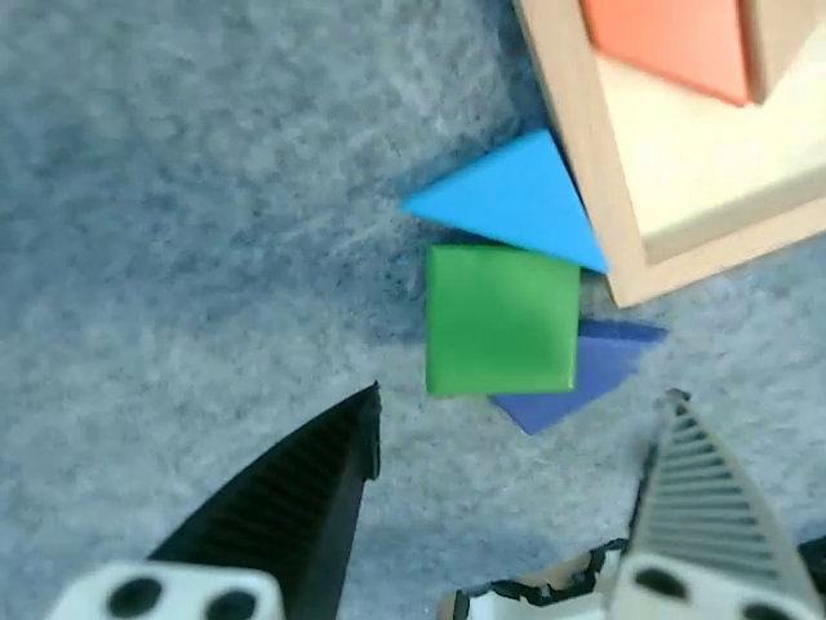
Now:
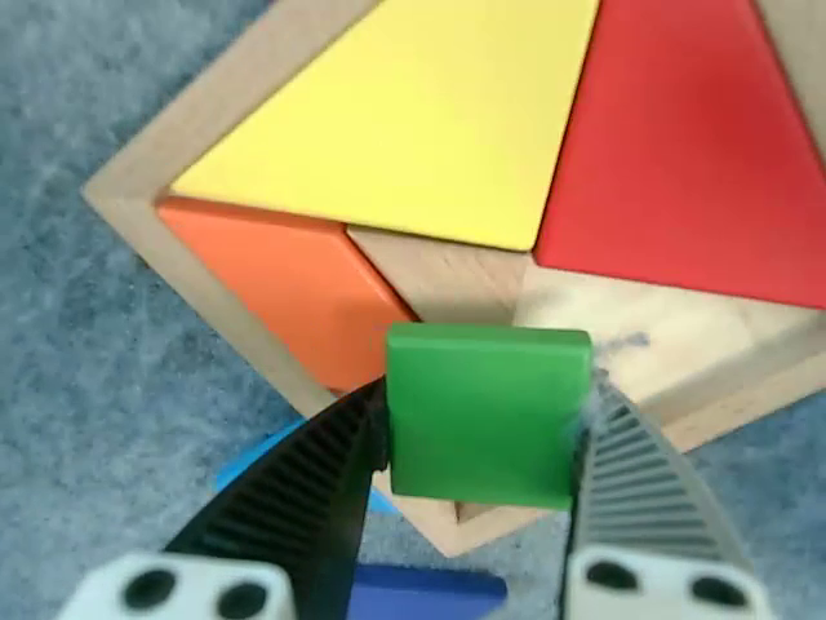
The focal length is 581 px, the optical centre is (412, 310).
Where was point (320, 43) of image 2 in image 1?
out of view
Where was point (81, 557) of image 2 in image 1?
[163, 286]
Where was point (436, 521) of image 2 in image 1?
[629, 265]
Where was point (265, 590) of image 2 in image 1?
on the gripper
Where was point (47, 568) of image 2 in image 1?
[109, 300]
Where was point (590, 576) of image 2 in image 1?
on the gripper
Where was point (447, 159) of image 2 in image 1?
out of view
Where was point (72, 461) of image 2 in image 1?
[197, 142]
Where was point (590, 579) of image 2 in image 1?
on the gripper
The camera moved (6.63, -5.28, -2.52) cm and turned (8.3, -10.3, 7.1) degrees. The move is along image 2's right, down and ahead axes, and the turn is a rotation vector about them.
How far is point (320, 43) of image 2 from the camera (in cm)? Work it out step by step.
Same point in image 1: out of view, so can't triangulate
Depth by eye ≈ 9.6 cm
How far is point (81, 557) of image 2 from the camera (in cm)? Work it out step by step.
Same point in image 1: (163, 286)
Lens distortion: small
Without the rotation = (163, 286) rotated by (-8.3, 10.3, -7.1) degrees = (282, 393)
Shift in x = 282 − 81 = 201 px
Pixels from centre = 282 − 412 = -130 px
Depth = (focal length × move right − pixels from centre × move ahead) / shift = (581 × 6.63 − (-130) × (-2.52)) / 201 = (3852.03 − 327.6) / 201 = 3524.43 / 201 = 17.5 cm
